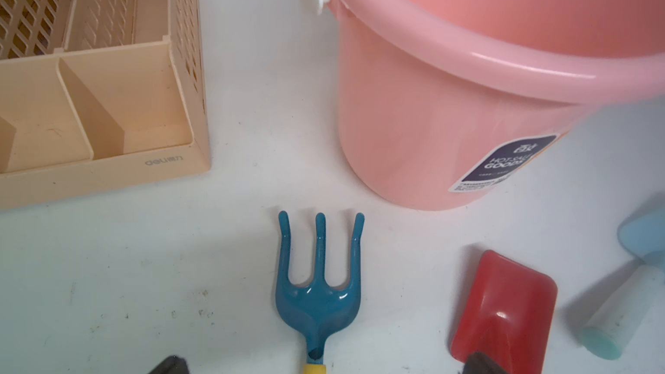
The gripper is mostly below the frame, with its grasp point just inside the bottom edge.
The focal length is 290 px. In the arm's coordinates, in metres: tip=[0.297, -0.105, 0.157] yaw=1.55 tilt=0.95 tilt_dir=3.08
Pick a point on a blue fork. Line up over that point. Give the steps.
Blue fork: pixel (316, 309)
Going straight down, the gripper lands at: (318, 366)
Gap right in the picture: about -0.001 m
Gap up in the picture: about 0.038 m
Picture right, in the arm's axes = (cos(yaw), sin(yaw)) = (cos(1.55), sin(1.55)) = (0.021, 1.000)
Picture up, in the arm's axes = (-sin(yaw), cos(yaw)) = (-1.000, 0.021)
Move = gap right * picture right + gap up * picture up = -0.001 * (0.021, 1.000) + 0.038 * (-1.000, 0.021) = (-0.038, 0.000) m
New position = tip + move = (0.297, -0.105) + (-0.038, 0.000) = (0.259, -0.105) m
Distance to move = sqrt((-0.038)^2 + 0.000^2) = 0.038 m
Lined up to begin with (within 0.02 m)? 0.038 >= 0.02, so no
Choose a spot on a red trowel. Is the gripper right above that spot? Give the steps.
Red trowel: pixel (510, 305)
Going straight down, the gripper lands at: (318, 366)
Gap right in the picture: about 0.161 m
Gap up in the picture: about 0.041 m
Picture right, in the arm's axes = (cos(yaw), sin(yaw)) = (cos(1.55), sin(1.55)) = (0.021, 1.000)
Picture up, in the arm's axes = (-sin(yaw), cos(yaw)) = (-1.000, 0.021)
Move = gap right * picture right + gap up * picture up = 0.161 * (0.021, 1.000) + 0.041 * (-1.000, 0.021) = (-0.038, 0.162) m
New position = tip + move = (0.297, -0.105) + (-0.038, 0.162) = (0.259, 0.057) m
Distance to move = sqrt((-0.038)^2 + 0.162^2) = 0.166 m
Lined up (within 0.02 m)? 0.166 >= 0.02, so no
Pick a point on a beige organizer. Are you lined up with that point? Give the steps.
Beige organizer: pixel (10, 141)
Going straight down, the gripper lands at: (318, 366)
Gap right in the picture: about -0.273 m
Gap up in the picture: about 0.165 m
Picture right, in the arm's axes = (cos(yaw), sin(yaw)) = (cos(1.55), sin(1.55)) = (0.021, 1.000)
Picture up, in the arm's axes = (-sin(yaw), cos(yaw)) = (-1.000, 0.021)
Move = gap right * picture right + gap up * picture up = -0.273 * (0.021, 1.000) + 0.165 * (-1.000, 0.021) = (-0.171, -0.270) m
New position = tip + move = (0.297, -0.105) + (-0.171, -0.270) = (0.126, -0.375) m
Distance to move = sqrt((-0.171)^2 + (-0.270)^2) = 0.320 m
Lined up (within 0.02 m)? 0.320 >= 0.02, so no
